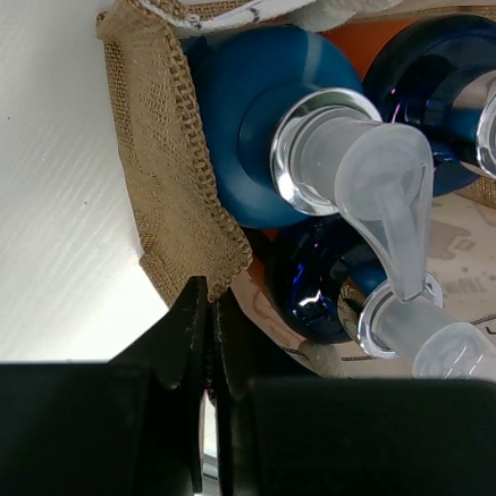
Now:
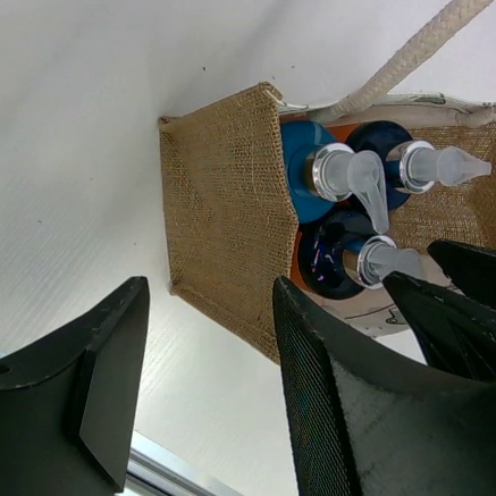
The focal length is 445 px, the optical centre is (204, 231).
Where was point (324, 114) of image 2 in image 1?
[313, 15]
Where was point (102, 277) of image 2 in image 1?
[48, 247]
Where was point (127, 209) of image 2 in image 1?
[68, 156]
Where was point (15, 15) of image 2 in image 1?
out of view
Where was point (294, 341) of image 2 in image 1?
on the gripper
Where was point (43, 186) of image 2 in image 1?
out of view
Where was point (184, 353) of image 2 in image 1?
hidden
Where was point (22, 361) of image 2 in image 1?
on the gripper
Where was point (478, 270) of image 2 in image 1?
moved
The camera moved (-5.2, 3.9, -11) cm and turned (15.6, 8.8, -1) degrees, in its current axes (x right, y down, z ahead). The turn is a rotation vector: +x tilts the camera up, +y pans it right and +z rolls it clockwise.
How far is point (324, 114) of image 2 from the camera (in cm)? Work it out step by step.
In image 1: (313, 15)
Lens distortion: small
Without the rotation = (313, 15) rotated by (-15.6, -8.8, 1) degrees = (239, 155)
Parallax in x = 239 − 324 = -85 px
Pixels from centre = 239 − 204 = 35 px
Depth = (focal length × move right − pixels from centre × move ahead) / parallax = (445 × (-5.2) − 35 × (-11)) / (-85) = (-2314 − (-385)) / (-85) = -1929 / (-85) = 22.7 cm
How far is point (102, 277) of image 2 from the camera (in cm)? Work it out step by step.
In image 1: (48, 247)
Lens distortion: small
Without the rotation = (48, 247) rotated by (-15.6, -8.8, 1) degrees = (-46, 375)
Parallax in x = -46 − 102 = -148 px
Pixels from centre = -46 − 204 = -250 px
Depth = (focal length × move right − pixels from centre × move ahead) / parallax = (445 × (-5.2) − (-250) × (-11)) / (-148) = (-2314 − 2750) / (-148) = -5064 / (-148) = 34.2 cm
